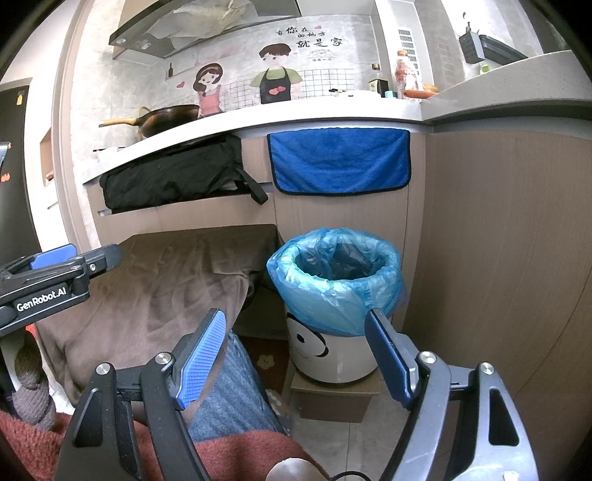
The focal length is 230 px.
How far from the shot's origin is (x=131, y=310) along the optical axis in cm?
31.3

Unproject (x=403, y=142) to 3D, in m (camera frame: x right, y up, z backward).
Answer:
(0.273, 0.271, -0.481)

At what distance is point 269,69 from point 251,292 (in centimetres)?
112.0

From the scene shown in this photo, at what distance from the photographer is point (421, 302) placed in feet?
1.879

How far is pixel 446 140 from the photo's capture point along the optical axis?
36.5cm

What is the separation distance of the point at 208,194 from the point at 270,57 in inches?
34.14

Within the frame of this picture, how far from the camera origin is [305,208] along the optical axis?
611mm

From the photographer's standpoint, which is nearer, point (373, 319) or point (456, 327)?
point (373, 319)

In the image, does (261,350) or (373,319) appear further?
(261,350)

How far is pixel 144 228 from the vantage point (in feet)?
2.411

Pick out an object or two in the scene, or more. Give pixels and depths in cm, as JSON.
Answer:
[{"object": "small cardboard box", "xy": [333, 399], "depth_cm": 47.3}, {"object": "blue towel", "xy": [339, 162], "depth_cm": 53.4}]

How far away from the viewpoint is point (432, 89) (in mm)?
583

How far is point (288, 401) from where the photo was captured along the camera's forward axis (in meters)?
0.594

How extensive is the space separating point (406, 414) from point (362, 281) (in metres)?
0.575

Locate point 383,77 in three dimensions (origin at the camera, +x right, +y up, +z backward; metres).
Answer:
(0.357, 0.699, -0.677)

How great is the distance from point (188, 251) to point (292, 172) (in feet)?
1.070

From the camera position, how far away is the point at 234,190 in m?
0.631
